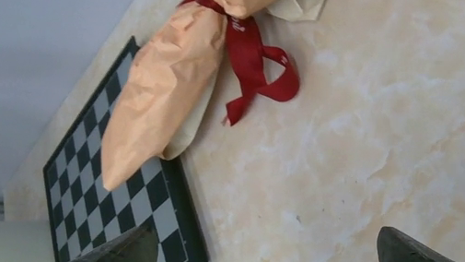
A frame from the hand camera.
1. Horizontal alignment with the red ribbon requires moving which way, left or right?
That's left.
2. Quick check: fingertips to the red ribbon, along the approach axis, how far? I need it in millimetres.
Something like 223 millimeters.
